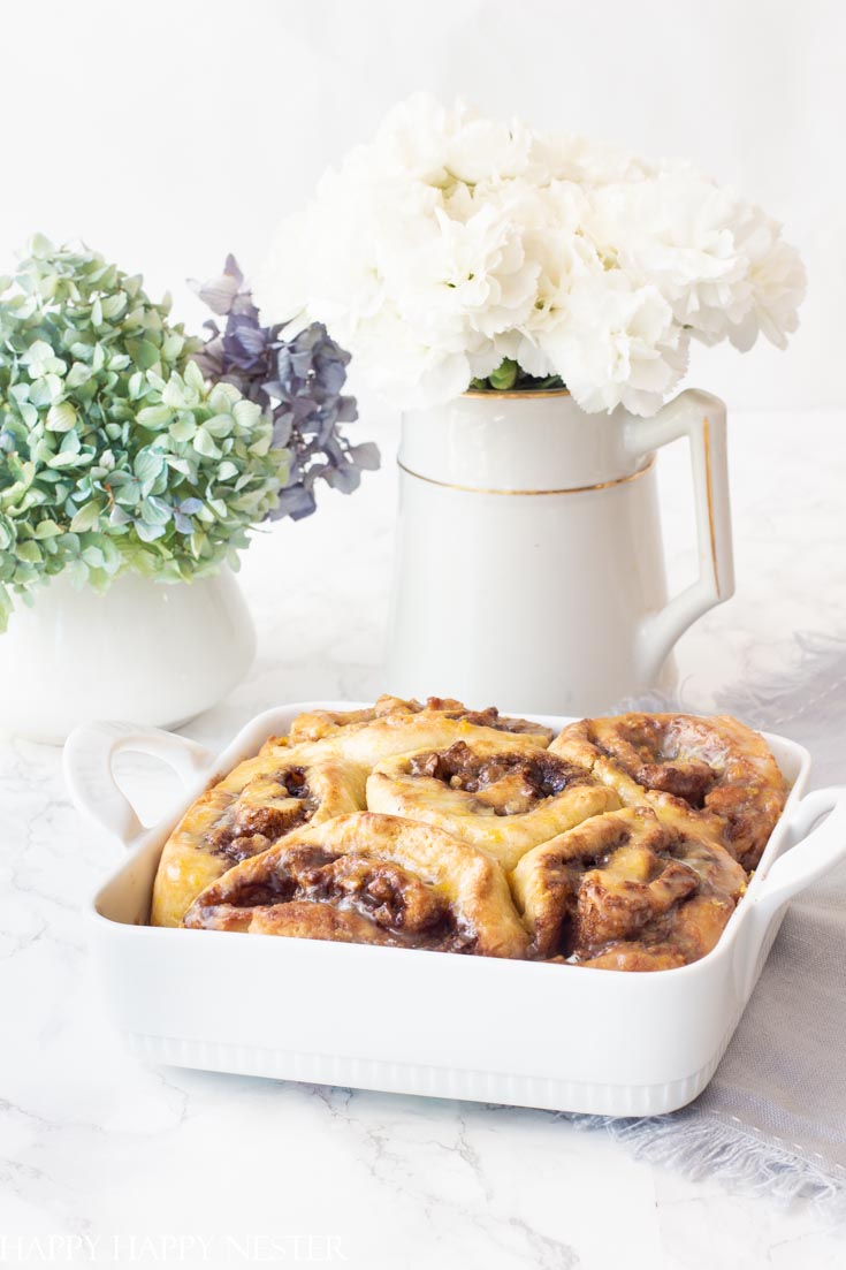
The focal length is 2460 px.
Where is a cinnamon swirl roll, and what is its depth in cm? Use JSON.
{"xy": [370, 890], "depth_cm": 78.3}
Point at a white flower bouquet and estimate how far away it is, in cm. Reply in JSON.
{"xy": [527, 263], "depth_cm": 94.2}
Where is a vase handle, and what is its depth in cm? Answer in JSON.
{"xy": [709, 518], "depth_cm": 103.4}
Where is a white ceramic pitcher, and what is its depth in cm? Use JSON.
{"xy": [548, 550], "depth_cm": 100.8}
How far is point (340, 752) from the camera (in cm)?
87.7
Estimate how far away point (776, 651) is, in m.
1.154
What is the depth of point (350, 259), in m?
0.960
